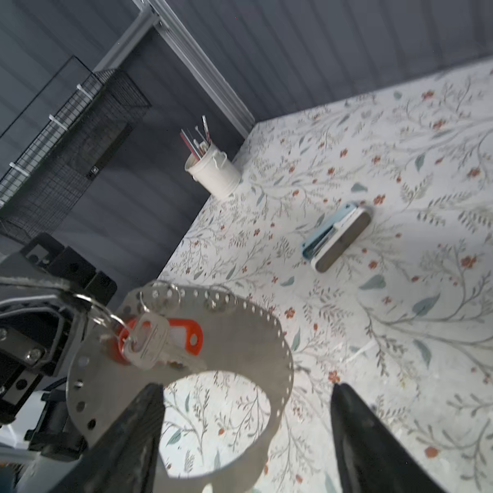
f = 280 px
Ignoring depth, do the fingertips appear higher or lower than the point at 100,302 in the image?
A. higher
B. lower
B. lower
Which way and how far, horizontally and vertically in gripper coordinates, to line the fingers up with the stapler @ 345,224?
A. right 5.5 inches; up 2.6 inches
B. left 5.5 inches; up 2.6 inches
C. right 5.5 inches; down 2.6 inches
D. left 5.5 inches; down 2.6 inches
C. right 5.5 inches; down 2.6 inches
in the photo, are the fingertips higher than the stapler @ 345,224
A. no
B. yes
A. no
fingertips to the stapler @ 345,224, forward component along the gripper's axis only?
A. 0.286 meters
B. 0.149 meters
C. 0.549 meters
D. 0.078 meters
A. 0.286 meters
